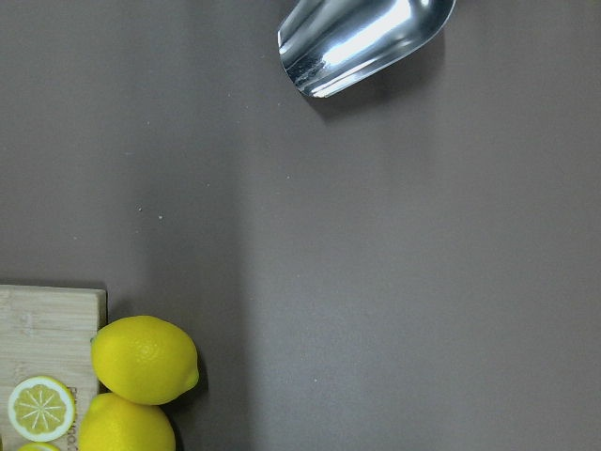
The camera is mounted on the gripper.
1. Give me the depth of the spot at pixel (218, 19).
0.376 metres
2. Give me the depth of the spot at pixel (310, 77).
0.362 metres
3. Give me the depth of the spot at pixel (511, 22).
0.366 metres
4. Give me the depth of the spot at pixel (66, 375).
0.382 metres
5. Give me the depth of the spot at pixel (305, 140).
0.379 metres
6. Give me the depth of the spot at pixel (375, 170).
0.378 metres
